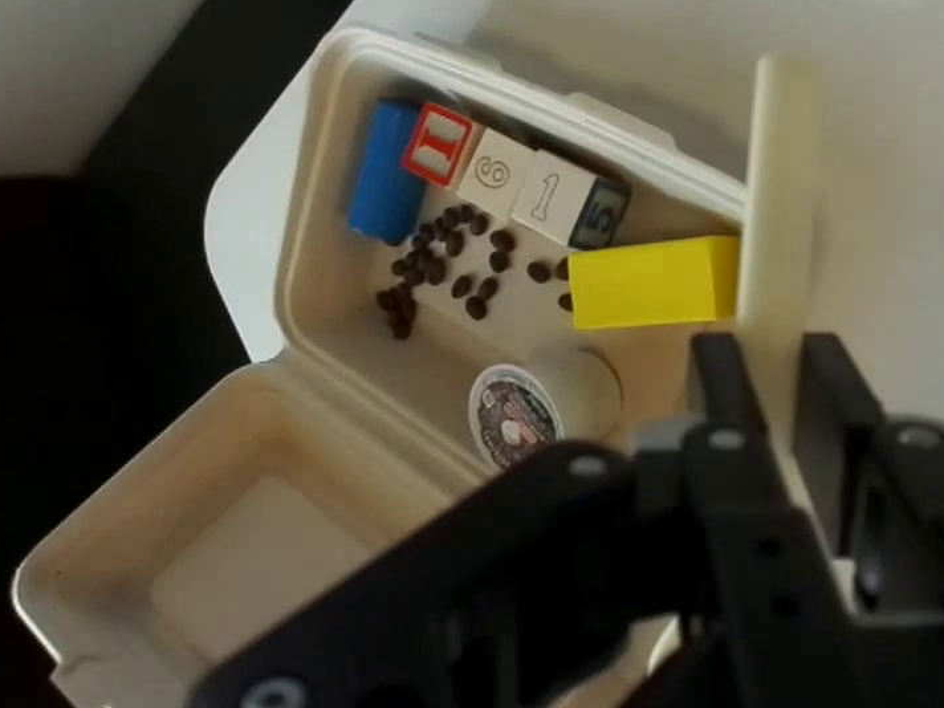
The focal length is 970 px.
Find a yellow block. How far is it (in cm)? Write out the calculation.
Pixel: (663, 283)
Edges: (652, 244), (657, 324)
Size in the image = √((657 − 652)² + (324 − 244)²) = 80 px
True size ≈ 2.9 cm
Depth = focal length × true size / size in the image = 970 × 2.9 / 80 = 35.2 cm
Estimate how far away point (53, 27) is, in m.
0.940
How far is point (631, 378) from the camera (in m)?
0.402
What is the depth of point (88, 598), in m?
0.421
